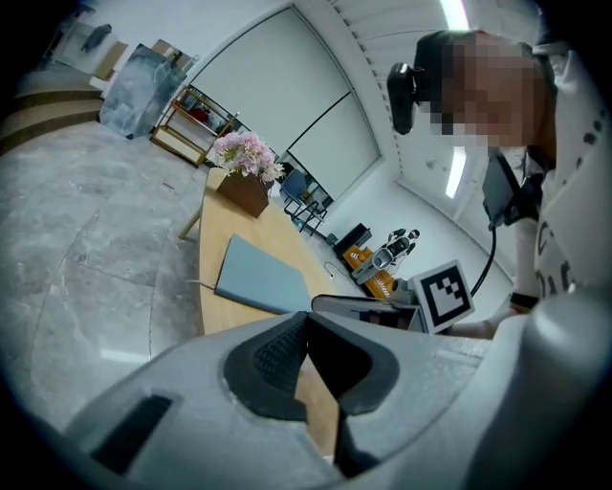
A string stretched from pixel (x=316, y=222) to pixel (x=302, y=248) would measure 284 centimeters.
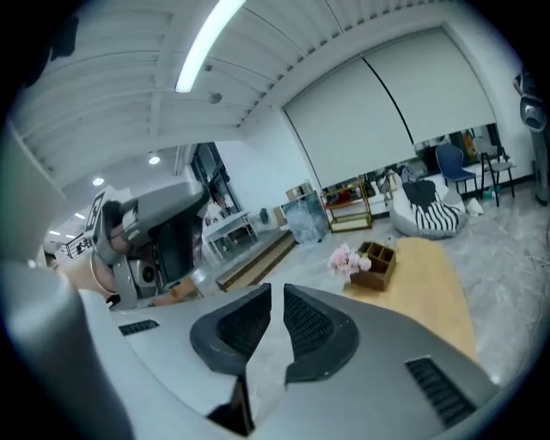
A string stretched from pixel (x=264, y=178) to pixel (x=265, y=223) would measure 112 centimeters.
